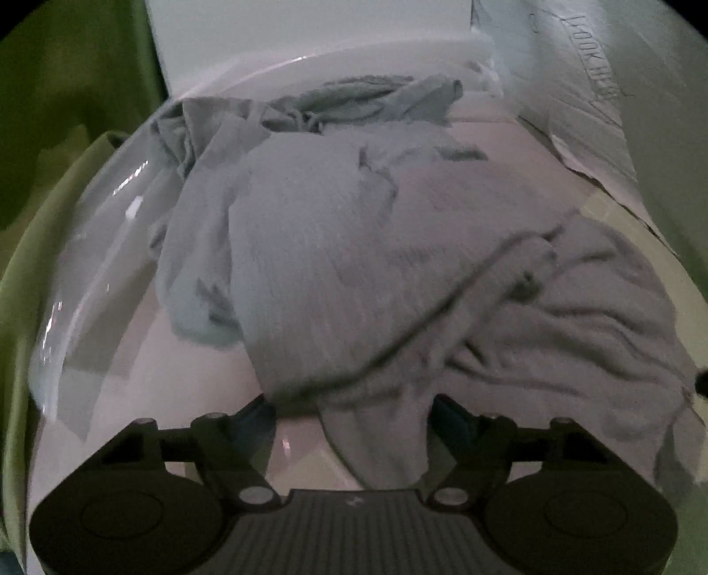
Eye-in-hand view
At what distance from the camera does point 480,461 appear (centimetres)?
Looks like 7.0 centimetres.
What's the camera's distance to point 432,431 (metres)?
Looks like 0.137 metres.
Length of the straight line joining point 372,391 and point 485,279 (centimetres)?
Around 7.7 centimetres, point to point.
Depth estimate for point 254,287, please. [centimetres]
Point 254,287 sits about 15.6 centimetres away.
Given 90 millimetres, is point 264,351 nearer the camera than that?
No
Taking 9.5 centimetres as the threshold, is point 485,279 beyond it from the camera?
Yes
